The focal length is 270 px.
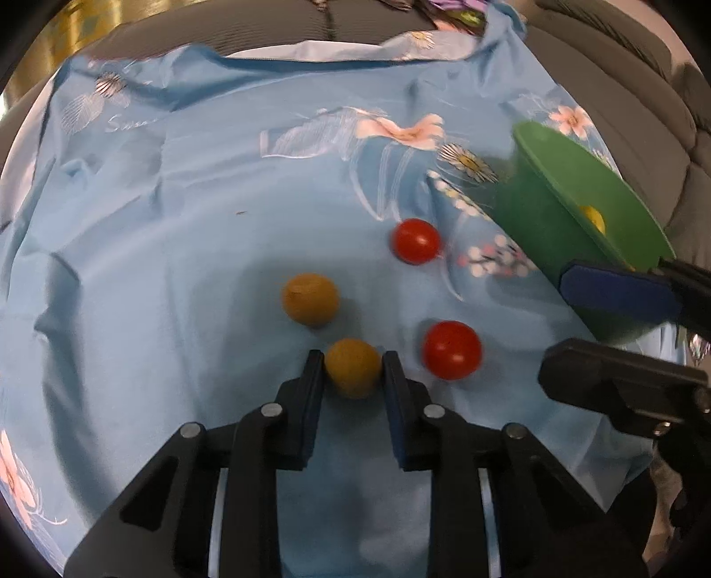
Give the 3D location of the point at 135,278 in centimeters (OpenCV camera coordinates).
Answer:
(-14.5, -0.8, 13.5)

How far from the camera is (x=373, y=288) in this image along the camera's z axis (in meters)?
0.152

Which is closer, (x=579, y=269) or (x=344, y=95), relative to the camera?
(x=579, y=269)

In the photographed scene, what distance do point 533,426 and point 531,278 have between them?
0.080 meters

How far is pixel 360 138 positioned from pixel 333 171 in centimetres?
3.7

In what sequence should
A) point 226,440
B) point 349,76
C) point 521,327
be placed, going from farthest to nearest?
1. point 349,76
2. point 521,327
3. point 226,440

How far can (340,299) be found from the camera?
0.481 ft

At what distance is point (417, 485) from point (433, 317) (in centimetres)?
8.8

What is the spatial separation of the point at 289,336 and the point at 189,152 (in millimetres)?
189

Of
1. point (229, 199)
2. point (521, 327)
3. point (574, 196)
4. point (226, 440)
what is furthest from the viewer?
point (574, 196)

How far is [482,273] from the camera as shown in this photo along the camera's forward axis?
0.470ft

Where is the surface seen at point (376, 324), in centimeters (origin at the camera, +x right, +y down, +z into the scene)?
(1.0, 1.8, 14.1)

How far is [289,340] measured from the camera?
0.132m

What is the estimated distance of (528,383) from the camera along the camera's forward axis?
118mm

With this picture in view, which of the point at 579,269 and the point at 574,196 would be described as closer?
the point at 579,269

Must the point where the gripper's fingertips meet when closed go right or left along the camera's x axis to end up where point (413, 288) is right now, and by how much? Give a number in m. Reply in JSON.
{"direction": "right", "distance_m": 0.033}

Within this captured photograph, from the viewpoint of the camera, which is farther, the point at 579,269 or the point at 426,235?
the point at 426,235

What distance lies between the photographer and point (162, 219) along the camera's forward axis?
0.153 m

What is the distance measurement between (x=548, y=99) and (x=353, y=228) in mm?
685

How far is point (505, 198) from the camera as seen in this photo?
15.9 cm

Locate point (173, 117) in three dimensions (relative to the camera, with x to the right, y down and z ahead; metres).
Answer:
(-0.254, -0.241, 0.257)

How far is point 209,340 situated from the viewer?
0.126 m

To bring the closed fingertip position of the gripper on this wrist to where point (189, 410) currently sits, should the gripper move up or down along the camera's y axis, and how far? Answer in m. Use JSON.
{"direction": "down", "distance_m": 0.024}

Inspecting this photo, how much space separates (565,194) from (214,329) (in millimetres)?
193

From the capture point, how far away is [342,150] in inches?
7.86

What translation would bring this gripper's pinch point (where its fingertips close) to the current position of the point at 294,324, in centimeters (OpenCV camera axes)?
(-3.1, -1.7, 0.6)

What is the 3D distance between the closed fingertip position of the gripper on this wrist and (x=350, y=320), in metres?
0.022
